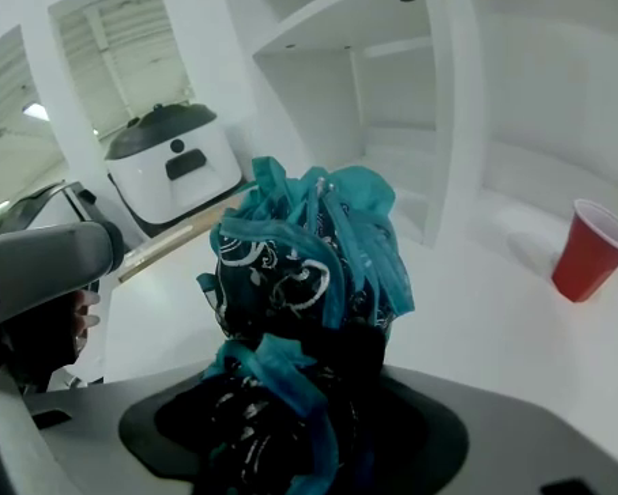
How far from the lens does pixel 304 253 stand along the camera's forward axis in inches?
3.40

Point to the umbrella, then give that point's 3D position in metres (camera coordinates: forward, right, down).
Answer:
[305, 263], at (0.086, -0.001, 0.007)

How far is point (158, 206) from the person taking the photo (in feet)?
2.350

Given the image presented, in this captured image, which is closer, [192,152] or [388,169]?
[388,169]

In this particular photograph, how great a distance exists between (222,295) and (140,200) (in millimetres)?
906

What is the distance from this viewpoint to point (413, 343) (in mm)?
146

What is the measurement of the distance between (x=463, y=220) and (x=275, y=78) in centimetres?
34.3

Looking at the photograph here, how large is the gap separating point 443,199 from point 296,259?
17.4 cm

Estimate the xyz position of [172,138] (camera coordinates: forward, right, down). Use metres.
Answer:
(0.657, -0.521, -0.440)

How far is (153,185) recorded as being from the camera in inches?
26.62

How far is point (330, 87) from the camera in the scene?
351 millimetres

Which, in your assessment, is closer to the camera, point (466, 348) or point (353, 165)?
point (466, 348)

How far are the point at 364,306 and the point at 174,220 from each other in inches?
36.23

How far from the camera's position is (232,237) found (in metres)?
0.090

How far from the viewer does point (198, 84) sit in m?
1.016

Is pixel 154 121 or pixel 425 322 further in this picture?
pixel 154 121

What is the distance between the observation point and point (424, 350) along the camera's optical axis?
140 mm

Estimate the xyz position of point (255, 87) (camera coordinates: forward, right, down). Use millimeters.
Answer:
(275, -78, -254)
